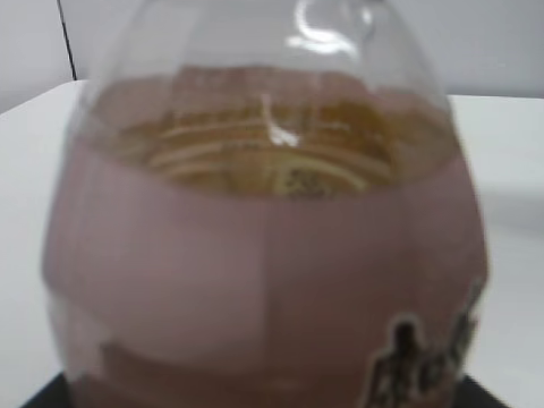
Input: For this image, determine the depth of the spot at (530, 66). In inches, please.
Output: 20.9
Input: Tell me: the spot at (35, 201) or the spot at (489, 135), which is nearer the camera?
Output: spot at (35, 201)
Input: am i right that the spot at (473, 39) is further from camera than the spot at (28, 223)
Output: yes
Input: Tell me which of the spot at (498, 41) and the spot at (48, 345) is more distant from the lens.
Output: spot at (498, 41)
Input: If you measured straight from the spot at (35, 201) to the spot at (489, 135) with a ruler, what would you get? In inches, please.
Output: 14.4
